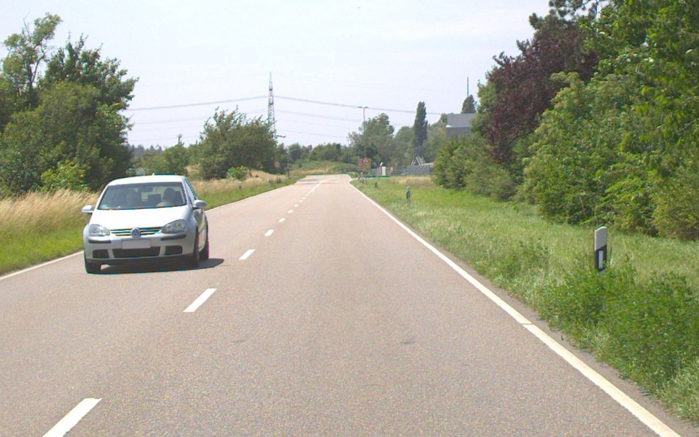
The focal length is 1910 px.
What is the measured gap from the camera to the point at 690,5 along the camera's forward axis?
22.1m

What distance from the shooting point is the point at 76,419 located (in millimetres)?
11678

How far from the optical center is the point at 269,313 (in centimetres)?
2040

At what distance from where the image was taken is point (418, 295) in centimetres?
2319

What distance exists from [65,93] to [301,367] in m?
52.9

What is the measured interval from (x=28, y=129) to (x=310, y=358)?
51213mm

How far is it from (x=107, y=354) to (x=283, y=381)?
2722 millimetres

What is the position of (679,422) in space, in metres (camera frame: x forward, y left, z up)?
(11.68, -2.01, -1.24)

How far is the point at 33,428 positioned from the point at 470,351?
572 cm

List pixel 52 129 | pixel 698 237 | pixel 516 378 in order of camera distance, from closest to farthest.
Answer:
pixel 516 378
pixel 698 237
pixel 52 129

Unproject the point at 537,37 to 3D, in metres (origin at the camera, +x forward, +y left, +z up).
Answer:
(68.89, -6.77, 6.48)

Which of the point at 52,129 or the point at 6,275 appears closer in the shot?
the point at 6,275

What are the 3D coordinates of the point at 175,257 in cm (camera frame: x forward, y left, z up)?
(2992, 272, -60)

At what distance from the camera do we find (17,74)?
229 ft

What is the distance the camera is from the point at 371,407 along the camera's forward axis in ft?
40.7

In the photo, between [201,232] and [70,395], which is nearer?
[70,395]

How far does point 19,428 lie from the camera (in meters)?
11.3

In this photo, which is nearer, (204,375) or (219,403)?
(219,403)

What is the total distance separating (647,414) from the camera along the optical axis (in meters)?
12.0

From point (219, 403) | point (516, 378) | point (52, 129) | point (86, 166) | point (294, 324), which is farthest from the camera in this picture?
point (52, 129)

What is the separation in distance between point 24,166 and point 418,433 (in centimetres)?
5492

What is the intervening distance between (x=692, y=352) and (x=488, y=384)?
168 cm

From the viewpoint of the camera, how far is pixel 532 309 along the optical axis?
2081 centimetres
